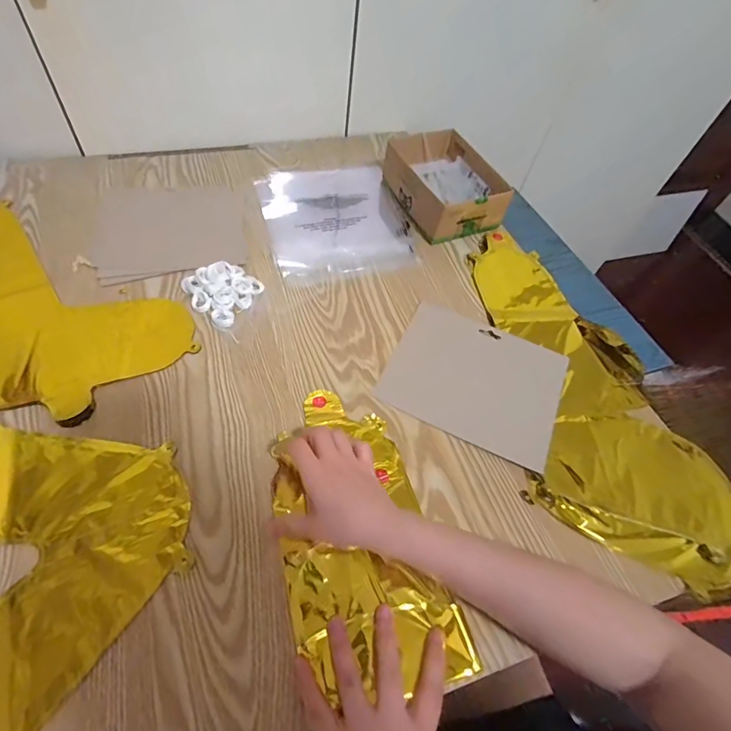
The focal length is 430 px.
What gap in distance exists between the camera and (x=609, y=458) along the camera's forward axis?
0.483 meters

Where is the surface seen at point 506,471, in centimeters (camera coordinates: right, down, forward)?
(14.5, 10.8, 46.6)

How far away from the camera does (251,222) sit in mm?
614

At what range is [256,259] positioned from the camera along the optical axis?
578 mm

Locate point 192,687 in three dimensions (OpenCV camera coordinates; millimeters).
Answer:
(-133, 244, 335)

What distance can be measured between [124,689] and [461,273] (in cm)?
57.9

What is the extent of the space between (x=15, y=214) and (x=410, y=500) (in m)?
0.667

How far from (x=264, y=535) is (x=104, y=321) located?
1.064ft

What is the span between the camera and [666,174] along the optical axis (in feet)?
2.871

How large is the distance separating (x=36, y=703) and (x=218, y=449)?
221 mm

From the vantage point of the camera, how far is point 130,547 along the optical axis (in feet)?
1.230

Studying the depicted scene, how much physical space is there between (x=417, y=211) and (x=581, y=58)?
55.5 cm

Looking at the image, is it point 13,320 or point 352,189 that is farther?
point 352,189

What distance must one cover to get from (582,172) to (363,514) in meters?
1.009

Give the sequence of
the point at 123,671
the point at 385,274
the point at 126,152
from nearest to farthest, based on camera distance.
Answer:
the point at 123,671 < the point at 385,274 < the point at 126,152

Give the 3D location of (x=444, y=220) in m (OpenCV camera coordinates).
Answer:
(0.112, -0.212, 0.616)

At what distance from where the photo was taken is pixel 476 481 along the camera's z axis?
0.457m

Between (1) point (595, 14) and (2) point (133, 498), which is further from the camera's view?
(1) point (595, 14)

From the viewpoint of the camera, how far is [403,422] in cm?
47.8

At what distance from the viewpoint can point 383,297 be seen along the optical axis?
22.65 inches

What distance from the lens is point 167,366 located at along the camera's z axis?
18.70 inches

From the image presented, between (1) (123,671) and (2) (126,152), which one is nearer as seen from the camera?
(1) (123,671)

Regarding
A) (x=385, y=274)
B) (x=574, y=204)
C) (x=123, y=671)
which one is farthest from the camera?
(x=574, y=204)
